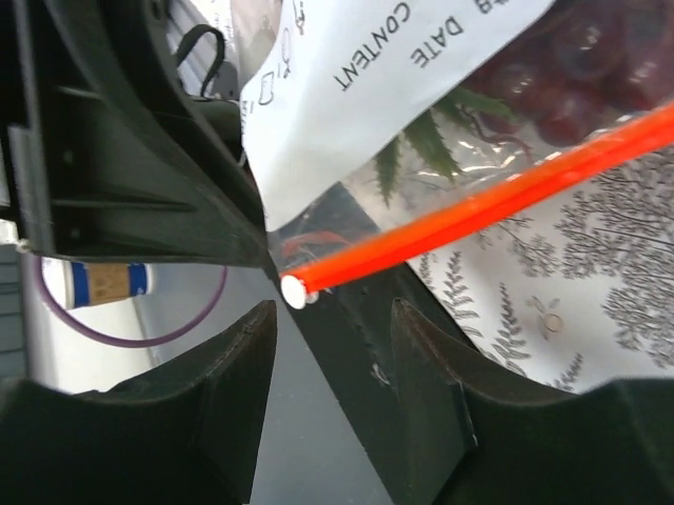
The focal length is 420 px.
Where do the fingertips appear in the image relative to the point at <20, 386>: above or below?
above
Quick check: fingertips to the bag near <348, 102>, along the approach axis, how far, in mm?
25
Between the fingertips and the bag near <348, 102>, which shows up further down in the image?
the fingertips
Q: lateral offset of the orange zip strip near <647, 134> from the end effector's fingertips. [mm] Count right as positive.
95
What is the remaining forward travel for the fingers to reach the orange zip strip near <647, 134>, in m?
0.027
